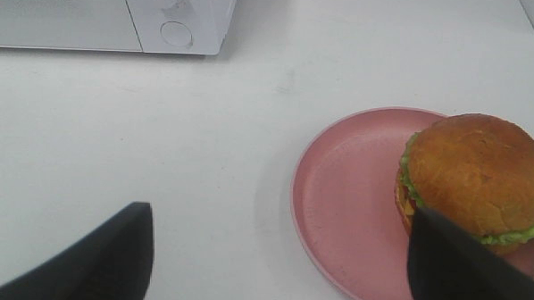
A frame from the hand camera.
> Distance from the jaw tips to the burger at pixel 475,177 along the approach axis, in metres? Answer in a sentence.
Along where the gripper points, the separation between its tips and the burger at pixel 475,177 is 0.155 m.
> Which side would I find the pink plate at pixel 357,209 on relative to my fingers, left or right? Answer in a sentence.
Measured against the claw, the pink plate at pixel 357,209 lies right.
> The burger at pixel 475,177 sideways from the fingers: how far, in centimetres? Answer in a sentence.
Laterally, the burger at pixel 475,177 lies away from the gripper tips by 12.6 cm to the right.
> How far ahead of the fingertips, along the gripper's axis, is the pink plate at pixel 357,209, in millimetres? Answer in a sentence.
In the gripper's forward direction, the gap from the tips to the pink plate at pixel 357,209 measures 227 mm.
